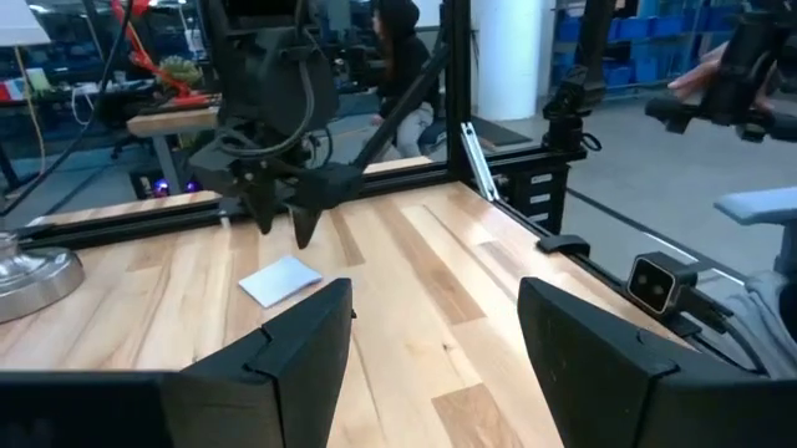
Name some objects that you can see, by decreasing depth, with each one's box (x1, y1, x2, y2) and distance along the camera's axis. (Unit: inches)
1. blue storage bin: [635, 57, 659, 83], 199.3 in
2. blue storage bin: [684, 7, 710, 32], 188.8 in
3. blue storage bin: [650, 16, 685, 37], 187.4 in
4. blue storage bin: [618, 17, 650, 41], 185.9 in
5. white column: [478, 0, 544, 121], 170.5 in
6. wooden desk: [127, 107, 218, 138], 69.8 in
7. white paper square: [239, 256, 323, 307], 19.1 in
8. silver metal lamp base: [0, 231, 85, 322], 18.3 in
9. black square camera: [626, 251, 697, 319], 14.8 in
10. wooden desk: [0, 184, 674, 448], 14.3 in

